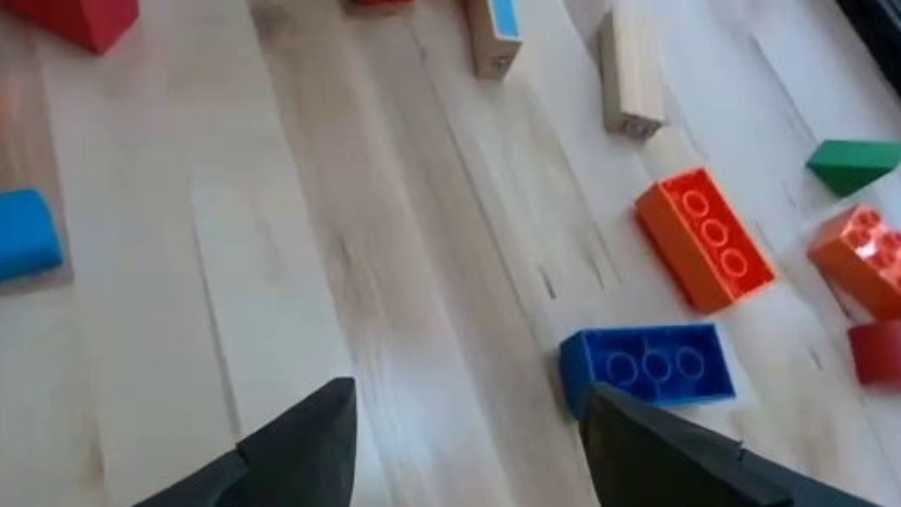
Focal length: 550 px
Prompt: To tow the blue studded block at (650, 363) further from the centre of the photo, which side of it should the rope be tied to, right or left?
Response: right

Prompt: Between the tan wooden bar and the image centre, which has the smaller pixel x-coordinate, the object or the centre?
Response: the centre

Prompt: When shrinking the frame from the left edge only, which survives the crop longest, the red cube at (898, 355) or the tan wooden bar?
Response: the red cube

Prompt: In a horizontally flipped copy of this image, which side of the blue studded block at (650, 363) would the green wedge be on, left or right?
Response: left

Prompt: To put the red cube at (898, 355) dead centre, is aiming the camera a bit more to the left the correct fix?
Response: no

Prompt: The orange studded block at (703, 239) is not as close as the green wedge to which side edge of the photo, right or left?
Response: right

